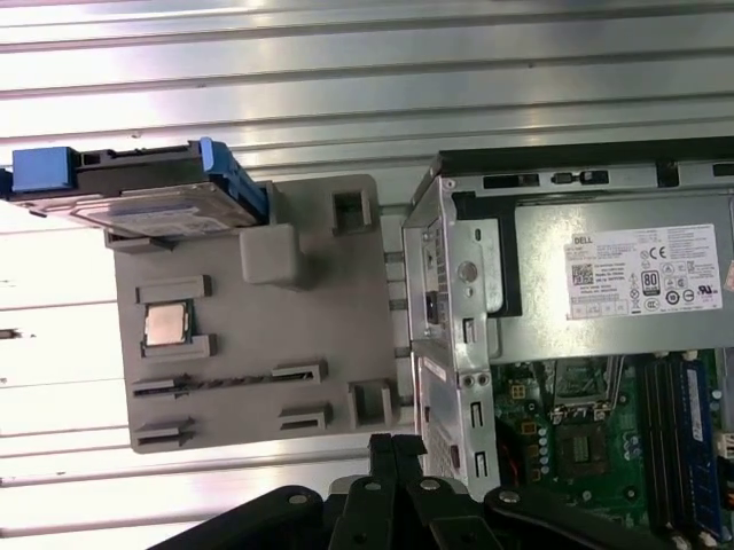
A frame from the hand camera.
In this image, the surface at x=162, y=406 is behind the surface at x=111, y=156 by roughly 5.4 inches.
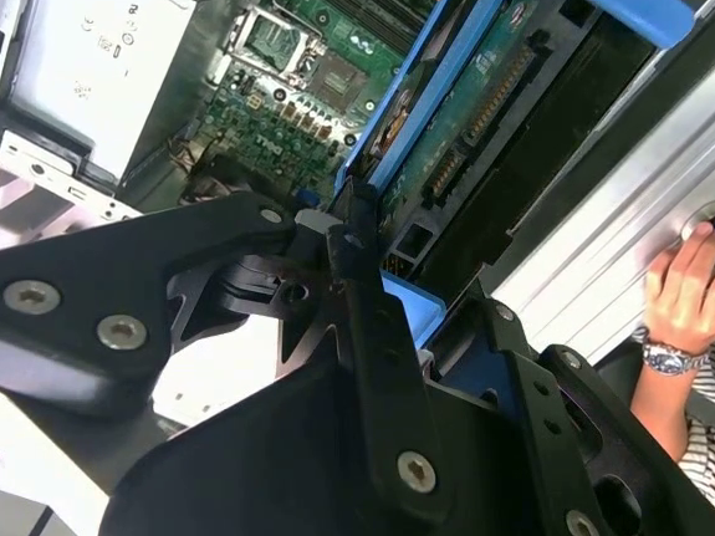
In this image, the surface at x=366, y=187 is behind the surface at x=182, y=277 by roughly 2.6 inches.
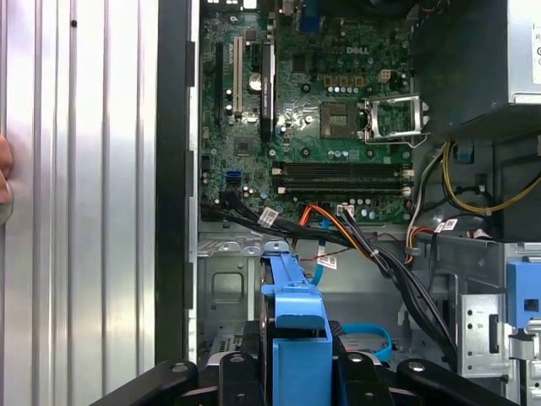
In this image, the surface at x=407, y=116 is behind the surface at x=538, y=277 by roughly 6.1 inches.
